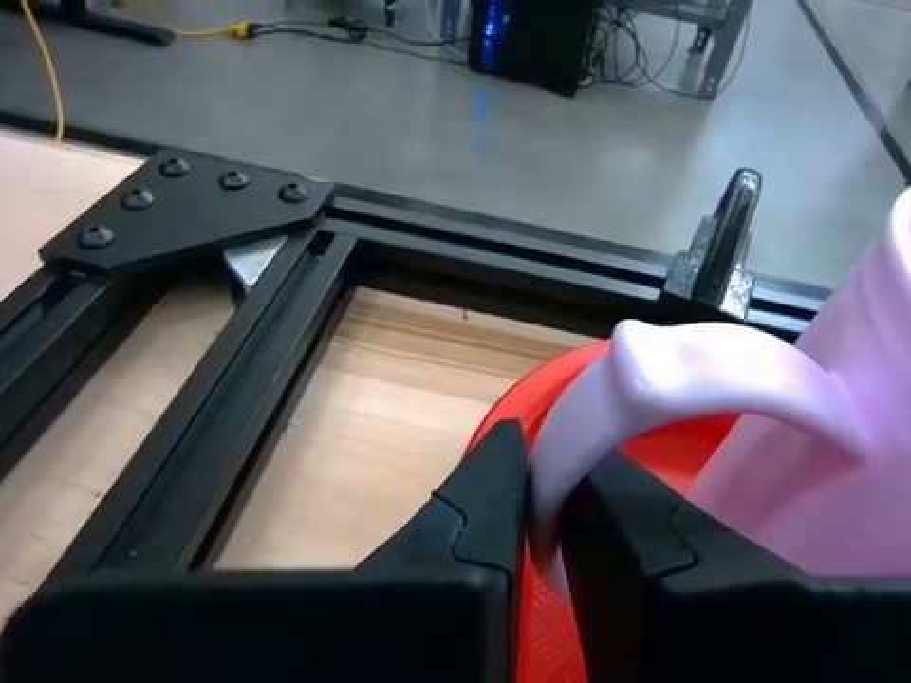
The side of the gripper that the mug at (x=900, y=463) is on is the right.
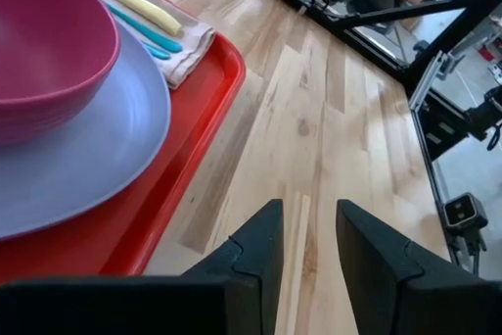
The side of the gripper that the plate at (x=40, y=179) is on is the left.
